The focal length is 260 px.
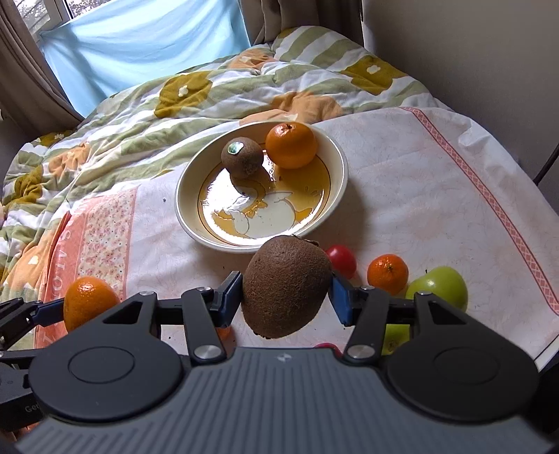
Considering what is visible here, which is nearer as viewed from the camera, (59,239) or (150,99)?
(59,239)

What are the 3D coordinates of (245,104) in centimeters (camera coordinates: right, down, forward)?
(-11.7, -34.6, 75.1)

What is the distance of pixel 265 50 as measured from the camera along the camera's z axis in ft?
3.41

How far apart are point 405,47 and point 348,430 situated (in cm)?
126.1

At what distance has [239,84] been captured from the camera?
769 millimetres

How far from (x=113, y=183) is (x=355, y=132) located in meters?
0.74

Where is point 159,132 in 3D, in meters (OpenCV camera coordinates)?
(-0.404, -0.273, 0.756)

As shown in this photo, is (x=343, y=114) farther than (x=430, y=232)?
Yes

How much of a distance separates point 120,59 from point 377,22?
1.40 meters

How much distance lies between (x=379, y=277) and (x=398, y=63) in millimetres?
1197

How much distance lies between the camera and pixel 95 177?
731mm

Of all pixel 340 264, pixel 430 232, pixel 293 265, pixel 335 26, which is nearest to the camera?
pixel 293 265

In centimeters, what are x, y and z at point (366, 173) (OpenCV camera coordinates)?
(10.2, -5.3, 30.5)

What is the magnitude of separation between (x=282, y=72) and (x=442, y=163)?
2.227 feet

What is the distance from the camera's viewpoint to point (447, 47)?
0.65 metres

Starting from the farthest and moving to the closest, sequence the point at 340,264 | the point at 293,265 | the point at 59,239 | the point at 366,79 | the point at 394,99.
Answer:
the point at 366,79 > the point at 394,99 > the point at 59,239 > the point at 340,264 > the point at 293,265

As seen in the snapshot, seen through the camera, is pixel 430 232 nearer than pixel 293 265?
No

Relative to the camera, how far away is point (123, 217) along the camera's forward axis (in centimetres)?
33.6

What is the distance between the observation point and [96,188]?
0.71 meters

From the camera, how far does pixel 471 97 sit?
66.2 centimetres

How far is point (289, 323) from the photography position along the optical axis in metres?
0.12

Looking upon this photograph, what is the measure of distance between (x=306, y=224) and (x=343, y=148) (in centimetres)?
13.6

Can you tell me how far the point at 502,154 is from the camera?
0.782ft
